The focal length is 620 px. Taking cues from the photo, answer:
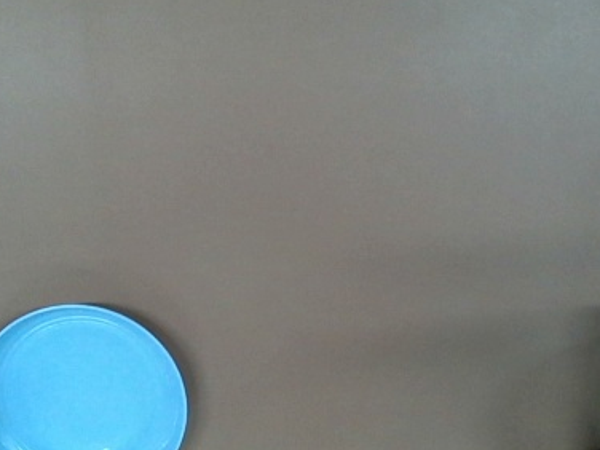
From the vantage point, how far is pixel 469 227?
0.580 meters

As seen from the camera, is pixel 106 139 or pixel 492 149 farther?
pixel 492 149

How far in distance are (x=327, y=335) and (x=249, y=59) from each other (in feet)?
0.848

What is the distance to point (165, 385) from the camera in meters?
0.558

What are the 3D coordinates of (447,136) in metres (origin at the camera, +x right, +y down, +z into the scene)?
(0.128, -0.077, 0.565)

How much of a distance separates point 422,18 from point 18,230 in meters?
0.397

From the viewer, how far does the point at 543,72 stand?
0.567m

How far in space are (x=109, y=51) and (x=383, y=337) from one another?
35.5 cm

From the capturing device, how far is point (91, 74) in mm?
520

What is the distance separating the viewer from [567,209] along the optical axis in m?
0.589

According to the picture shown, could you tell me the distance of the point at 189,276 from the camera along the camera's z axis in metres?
0.556

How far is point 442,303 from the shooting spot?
0.589m

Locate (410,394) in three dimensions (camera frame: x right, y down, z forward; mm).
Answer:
(106, 164, 599)

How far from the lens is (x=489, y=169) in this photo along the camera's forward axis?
574 mm

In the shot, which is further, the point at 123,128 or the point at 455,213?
the point at 455,213

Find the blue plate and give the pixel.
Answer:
(78, 401)

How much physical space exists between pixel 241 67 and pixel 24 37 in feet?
0.608
